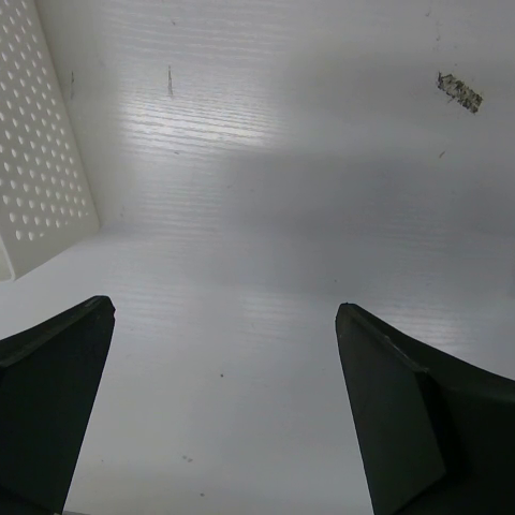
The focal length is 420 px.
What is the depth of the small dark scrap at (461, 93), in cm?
25.0
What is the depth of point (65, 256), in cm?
30.8
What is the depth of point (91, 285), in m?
0.313
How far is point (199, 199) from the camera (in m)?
0.284
